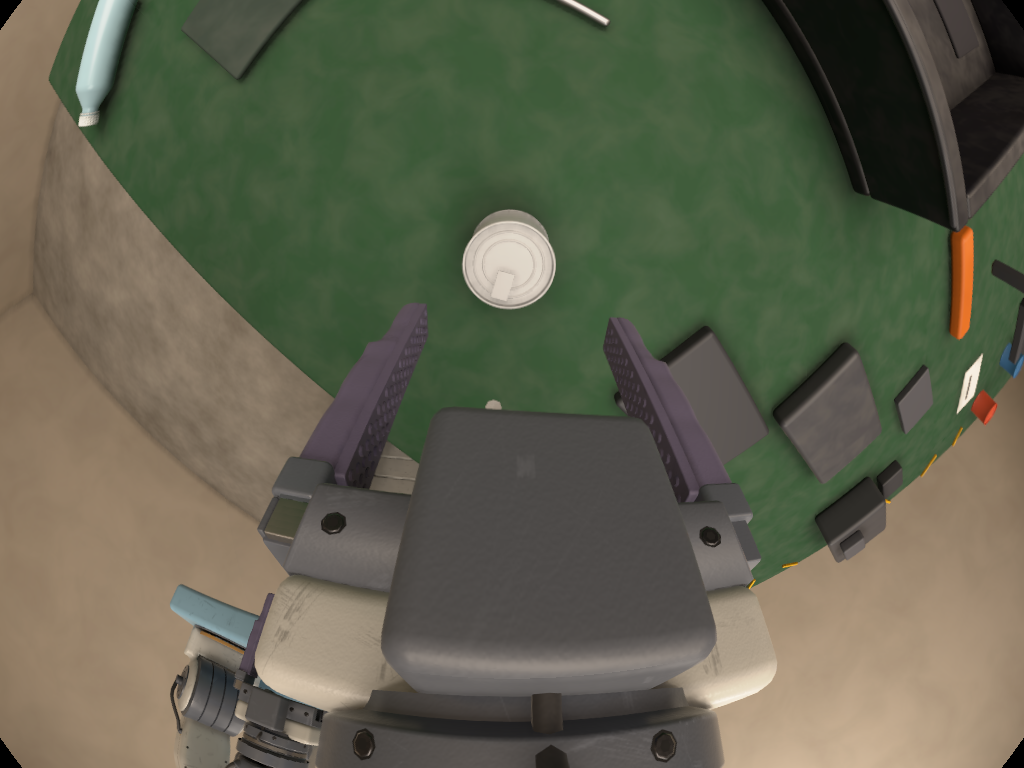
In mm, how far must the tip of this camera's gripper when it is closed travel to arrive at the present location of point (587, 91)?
250

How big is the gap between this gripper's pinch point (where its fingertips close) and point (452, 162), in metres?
0.219

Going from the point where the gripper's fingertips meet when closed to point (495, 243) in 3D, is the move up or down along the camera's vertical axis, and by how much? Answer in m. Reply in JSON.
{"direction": "up", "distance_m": 0.083}

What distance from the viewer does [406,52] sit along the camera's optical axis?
228 millimetres

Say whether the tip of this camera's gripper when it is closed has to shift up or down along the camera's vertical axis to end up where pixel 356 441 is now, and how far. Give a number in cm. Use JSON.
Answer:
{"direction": "down", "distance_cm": 4.1}

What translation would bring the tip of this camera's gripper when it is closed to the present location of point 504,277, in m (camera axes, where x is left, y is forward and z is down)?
(0.009, 0.125, -0.059)

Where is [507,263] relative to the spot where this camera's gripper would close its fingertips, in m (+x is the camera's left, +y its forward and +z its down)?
(0.006, 0.120, -0.069)

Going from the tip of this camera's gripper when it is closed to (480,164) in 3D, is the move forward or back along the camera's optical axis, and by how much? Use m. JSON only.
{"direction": "forward", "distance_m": 0.126}

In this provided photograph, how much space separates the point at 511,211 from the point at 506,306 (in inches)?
3.54

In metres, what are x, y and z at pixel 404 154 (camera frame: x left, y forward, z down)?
(0.097, 0.285, -0.207)

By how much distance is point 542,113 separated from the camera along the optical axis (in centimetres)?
26.5

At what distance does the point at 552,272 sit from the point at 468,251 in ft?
0.224

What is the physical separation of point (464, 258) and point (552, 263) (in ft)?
0.228

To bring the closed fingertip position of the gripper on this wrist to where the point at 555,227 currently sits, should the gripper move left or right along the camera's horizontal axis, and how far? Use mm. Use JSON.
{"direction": "right", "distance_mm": 38}

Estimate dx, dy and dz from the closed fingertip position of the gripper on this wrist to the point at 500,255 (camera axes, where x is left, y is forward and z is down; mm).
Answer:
(12, 116, -75)

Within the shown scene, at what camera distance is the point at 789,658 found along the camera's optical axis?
4.175 ft

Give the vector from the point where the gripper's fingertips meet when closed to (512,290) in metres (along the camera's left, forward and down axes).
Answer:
(0.002, 0.133, -0.050)

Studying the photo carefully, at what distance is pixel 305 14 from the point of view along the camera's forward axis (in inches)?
7.43

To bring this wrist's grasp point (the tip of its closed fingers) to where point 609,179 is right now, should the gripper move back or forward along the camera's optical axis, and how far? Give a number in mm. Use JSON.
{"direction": "forward", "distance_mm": 131}

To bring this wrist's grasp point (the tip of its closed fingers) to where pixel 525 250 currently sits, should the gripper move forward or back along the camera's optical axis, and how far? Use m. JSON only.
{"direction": "forward", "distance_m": 0.114}
